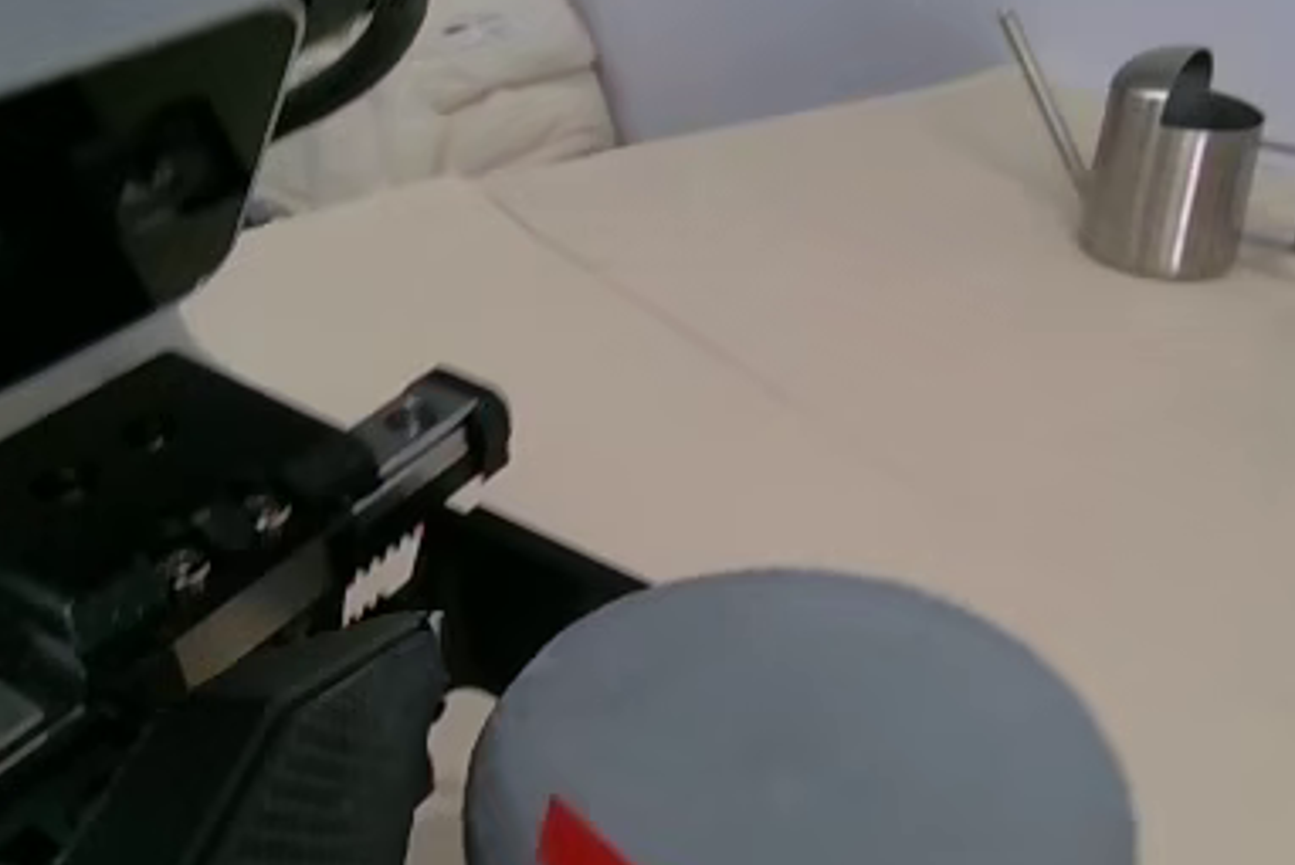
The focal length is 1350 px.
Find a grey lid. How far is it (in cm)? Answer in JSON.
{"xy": [842, 761], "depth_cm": 10.9}
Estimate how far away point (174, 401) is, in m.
0.141
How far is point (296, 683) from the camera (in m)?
0.081
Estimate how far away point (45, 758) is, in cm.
12.1
